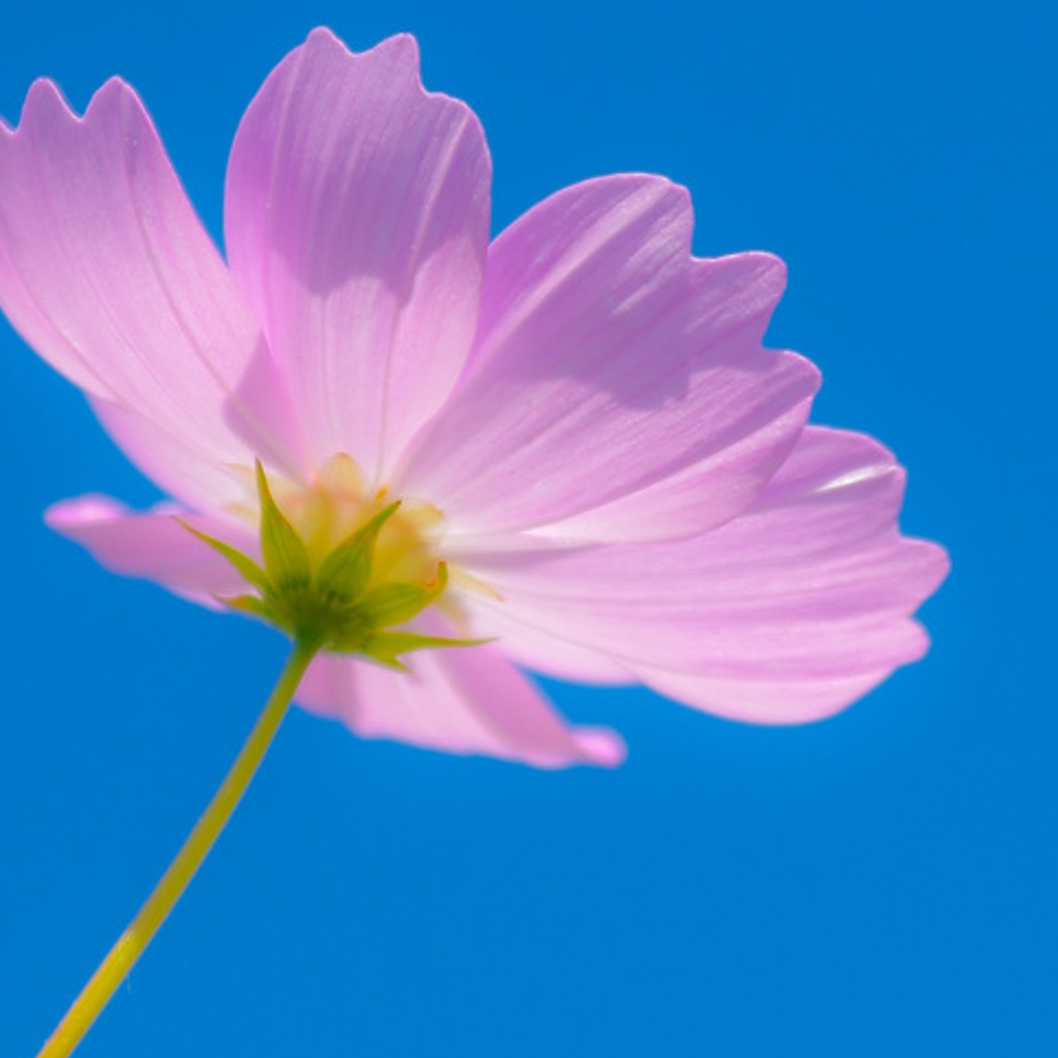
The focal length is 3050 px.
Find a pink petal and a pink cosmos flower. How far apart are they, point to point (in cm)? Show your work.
Pink petal: at (745, 593), depth ≈ 20.9 cm
Pink cosmos flower: at (451, 407), depth ≈ 20.2 cm
Difference across the image ≈ 2.3 cm
Depth difference = 20.9 - 20.2 = 0.7 cm
Straight-line distance = √(difference across the image² + depth difference²) = √(2.3² + 0.7²) = 2.4 cm
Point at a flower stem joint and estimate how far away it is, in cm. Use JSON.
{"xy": [339, 569], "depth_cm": 21.4}
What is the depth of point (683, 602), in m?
0.209
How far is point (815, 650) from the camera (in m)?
0.208
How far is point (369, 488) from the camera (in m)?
0.212
